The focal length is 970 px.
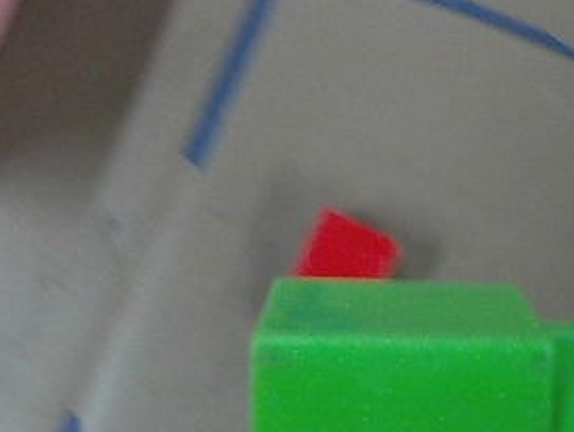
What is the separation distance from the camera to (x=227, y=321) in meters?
0.39

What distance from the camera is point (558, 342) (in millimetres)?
136

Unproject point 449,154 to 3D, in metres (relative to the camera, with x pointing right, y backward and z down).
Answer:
(0.066, -0.392, -0.025)

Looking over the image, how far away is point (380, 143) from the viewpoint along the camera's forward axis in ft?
1.30

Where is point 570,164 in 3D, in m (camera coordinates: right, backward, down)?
(0.115, -0.387, -0.021)

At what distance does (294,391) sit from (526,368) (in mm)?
30

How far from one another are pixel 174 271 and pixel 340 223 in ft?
0.25

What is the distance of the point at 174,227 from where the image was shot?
0.40m

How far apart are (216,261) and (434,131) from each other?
4.04 inches

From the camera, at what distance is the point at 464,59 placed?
0.40 m

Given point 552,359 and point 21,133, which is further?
point 21,133

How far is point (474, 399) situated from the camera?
0.409 ft

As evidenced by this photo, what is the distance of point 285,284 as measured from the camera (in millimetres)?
150

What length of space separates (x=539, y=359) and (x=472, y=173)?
272mm

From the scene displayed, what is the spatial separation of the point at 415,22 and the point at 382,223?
8.5cm

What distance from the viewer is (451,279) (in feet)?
1.27

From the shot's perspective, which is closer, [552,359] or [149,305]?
[552,359]

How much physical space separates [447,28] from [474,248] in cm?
9.2

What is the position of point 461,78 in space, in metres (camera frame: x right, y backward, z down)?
(0.072, -0.395, -0.057)

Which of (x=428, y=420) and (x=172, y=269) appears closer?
(x=428, y=420)

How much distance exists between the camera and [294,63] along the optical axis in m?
0.40
